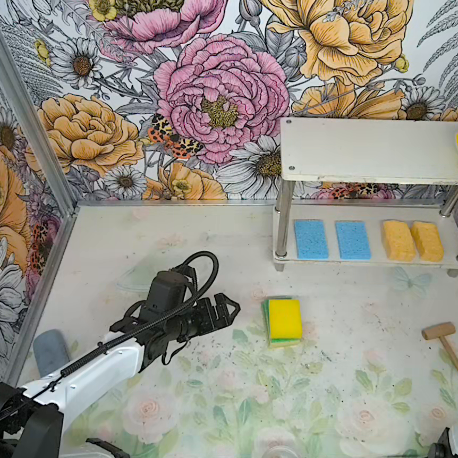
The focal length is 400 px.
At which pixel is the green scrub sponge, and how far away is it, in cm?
(283, 316), 91.8 cm
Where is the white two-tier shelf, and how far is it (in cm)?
(357, 194), 128.6 cm
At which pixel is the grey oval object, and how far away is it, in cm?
(50, 352), 89.2 cm
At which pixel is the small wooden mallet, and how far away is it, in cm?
(439, 330), 94.6 cm
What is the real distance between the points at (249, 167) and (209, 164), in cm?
11.9
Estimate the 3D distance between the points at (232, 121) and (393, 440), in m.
0.834
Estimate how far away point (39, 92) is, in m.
1.009
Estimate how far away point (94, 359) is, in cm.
54.6
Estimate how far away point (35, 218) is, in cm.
110.3
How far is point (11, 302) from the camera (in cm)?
97.9
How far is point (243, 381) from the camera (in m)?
0.889
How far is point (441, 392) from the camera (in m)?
0.874
